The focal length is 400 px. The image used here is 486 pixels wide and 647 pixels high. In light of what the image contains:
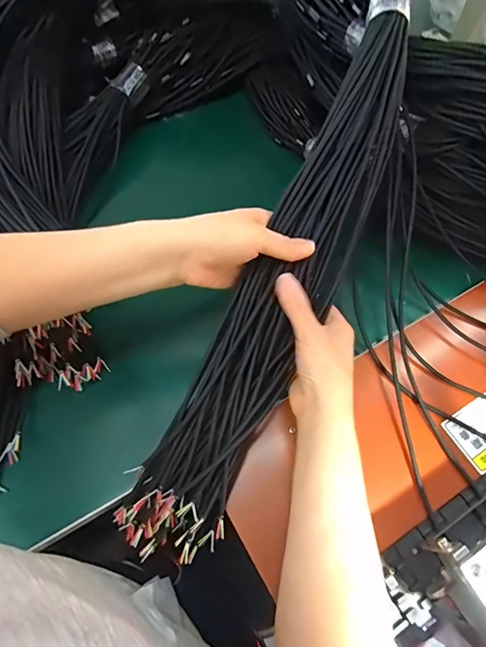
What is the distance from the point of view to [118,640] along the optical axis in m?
0.226

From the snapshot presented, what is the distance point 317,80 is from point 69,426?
1.549ft

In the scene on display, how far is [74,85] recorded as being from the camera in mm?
514

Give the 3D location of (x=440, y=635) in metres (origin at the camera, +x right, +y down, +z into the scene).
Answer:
(0.206, 0.327, 0.394)

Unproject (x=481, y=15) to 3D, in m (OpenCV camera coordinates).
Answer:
(0.328, -0.420, 0.559)

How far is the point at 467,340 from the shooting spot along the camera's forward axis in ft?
1.378

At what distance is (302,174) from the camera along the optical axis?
0.338 metres

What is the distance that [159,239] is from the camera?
0.298 m

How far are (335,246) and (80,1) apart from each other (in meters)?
0.466

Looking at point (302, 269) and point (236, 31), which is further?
point (236, 31)

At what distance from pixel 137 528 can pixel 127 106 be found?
477 mm

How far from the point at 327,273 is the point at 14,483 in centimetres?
33.3

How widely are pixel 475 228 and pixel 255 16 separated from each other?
15.28 inches

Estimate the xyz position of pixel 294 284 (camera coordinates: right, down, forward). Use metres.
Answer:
(0.042, -0.031, 0.328)

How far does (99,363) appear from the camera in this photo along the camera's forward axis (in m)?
0.409

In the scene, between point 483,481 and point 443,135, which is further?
point 443,135

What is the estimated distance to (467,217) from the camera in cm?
42.3

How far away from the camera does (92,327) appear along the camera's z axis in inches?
16.83

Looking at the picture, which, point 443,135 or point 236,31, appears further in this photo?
point 236,31

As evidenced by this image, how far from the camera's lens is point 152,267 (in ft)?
1.002

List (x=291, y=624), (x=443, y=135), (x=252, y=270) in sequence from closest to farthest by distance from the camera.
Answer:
1. (x=291, y=624)
2. (x=252, y=270)
3. (x=443, y=135)

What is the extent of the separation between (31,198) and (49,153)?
0.232 feet

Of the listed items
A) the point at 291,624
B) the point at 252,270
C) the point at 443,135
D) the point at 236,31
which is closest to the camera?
the point at 291,624
